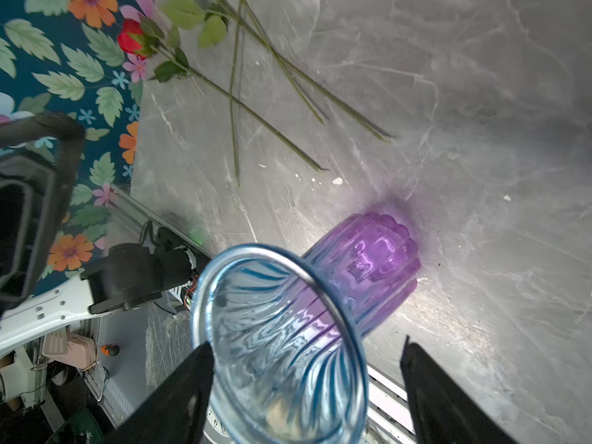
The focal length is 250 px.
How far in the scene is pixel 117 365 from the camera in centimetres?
66.4

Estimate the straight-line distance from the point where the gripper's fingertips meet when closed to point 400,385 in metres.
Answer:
0.27

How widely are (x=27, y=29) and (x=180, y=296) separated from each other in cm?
51.3

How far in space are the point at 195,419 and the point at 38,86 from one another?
0.67 metres

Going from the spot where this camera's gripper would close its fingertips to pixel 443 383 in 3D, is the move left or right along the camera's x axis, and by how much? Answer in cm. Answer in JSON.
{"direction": "right", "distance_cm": 4.0}

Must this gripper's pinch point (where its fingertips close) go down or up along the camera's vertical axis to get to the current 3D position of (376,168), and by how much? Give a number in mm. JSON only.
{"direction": "up", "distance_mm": 108}

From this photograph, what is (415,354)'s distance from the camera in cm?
8.7

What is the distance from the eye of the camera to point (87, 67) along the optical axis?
51.3 centimetres

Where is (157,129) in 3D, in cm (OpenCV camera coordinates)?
(-28.4, -17.8, 51.2)

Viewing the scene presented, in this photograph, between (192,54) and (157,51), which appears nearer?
(192,54)

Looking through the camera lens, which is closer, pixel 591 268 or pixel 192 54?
pixel 591 268

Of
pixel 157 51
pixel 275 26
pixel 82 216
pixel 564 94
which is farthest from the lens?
pixel 82 216

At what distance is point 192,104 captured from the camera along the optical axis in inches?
17.72

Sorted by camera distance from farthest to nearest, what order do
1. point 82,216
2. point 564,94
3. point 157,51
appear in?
point 82,216 → point 157,51 → point 564,94

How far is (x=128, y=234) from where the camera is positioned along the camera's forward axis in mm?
598

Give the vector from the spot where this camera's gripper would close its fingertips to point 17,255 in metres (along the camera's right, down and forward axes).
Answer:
(-0.135, -0.034, 0.025)

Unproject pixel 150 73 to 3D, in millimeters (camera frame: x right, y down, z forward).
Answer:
(-299, -286, 509)

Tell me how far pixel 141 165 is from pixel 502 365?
26.62 inches

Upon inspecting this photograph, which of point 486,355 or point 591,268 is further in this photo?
point 486,355

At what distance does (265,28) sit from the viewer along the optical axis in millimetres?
355

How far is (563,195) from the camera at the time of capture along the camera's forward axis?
0.21 metres

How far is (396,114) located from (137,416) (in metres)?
0.31

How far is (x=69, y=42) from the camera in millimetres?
481

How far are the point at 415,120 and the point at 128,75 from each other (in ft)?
2.08

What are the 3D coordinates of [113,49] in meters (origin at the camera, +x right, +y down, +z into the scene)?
(-0.391, -0.346, 0.532)

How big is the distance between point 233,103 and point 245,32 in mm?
99

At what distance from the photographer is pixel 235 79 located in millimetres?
392
